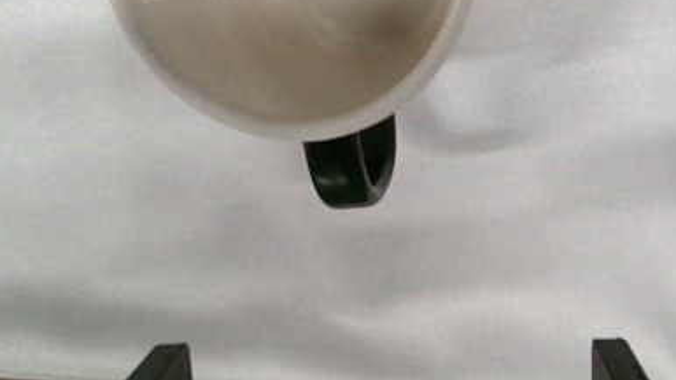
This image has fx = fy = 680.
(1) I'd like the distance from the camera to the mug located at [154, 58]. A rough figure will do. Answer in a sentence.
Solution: The mug appears at a camera distance of 19 cm.
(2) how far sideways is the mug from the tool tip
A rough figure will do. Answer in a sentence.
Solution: The side offset from the fingertips to the mug works out to 7 cm to the left.
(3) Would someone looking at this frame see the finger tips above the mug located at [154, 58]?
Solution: No.
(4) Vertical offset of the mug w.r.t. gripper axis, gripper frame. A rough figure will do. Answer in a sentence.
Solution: In the wrist view, the vertical jog that puts the tool tip in line with the mug is 7 cm up.
